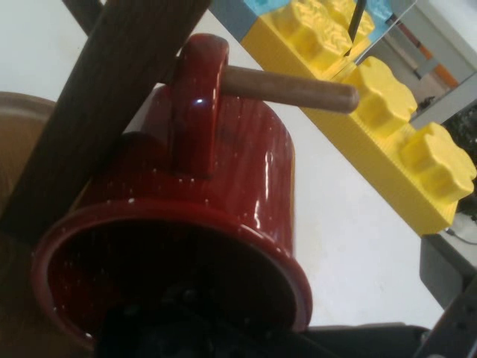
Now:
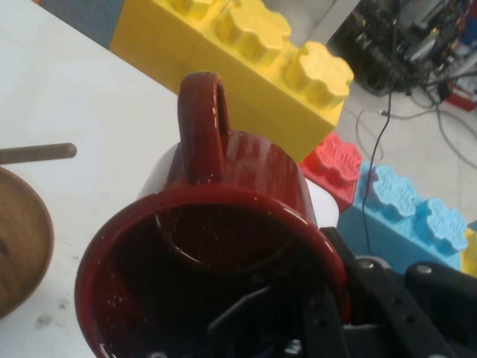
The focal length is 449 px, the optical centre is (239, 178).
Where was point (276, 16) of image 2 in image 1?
[403, 88]
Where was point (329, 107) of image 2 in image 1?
[445, 201]
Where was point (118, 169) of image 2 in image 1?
hidden
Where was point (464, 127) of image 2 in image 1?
out of view
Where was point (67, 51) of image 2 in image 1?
hidden
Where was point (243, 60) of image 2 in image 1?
[360, 123]
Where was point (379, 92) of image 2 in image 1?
hidden
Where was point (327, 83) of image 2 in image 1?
[452, 171]
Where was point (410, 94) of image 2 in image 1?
[475, 218]
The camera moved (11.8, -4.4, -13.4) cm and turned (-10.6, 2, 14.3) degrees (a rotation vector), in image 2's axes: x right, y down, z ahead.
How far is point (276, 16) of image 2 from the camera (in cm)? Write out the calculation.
In image 1: (403, 88)
Lens distortion: small
Corrected for the turn = (403, 88) rotated by (10.6, -2, -14.3) degrees = (356, -39)
Disparity in x = 356 − 276 = 80 px
Pixels from centre = 356 − 239 = 117 px
Depth = (focal length × move right − pixels from centre × move ahead) / disparity = (449 × 11.8 − 117 × (-13.4)) / 80 = (5298.2 − (-1567.8)) / 80 = 6866 / 80 = 85.8 cm
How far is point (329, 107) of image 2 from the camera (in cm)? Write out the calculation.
In image 1: (445, 201)
Lens distortion: small
Corrected for the turn = (445, 201) rotated by (10.6, -2, -14.3) degrees = (419, 69)
Disparity in x = 419 − 329 = 90 px
Pixels from centre = 419 − 239 = 180 px
Depth = (focal length × move right − pixels from centre × move ahead) / disparity = (449 × 11.8 − 180 × (-13.4)) / 90 = (5298.2 − (-2412)) / 90 = 7710.2 / 90 = 85.7 cm
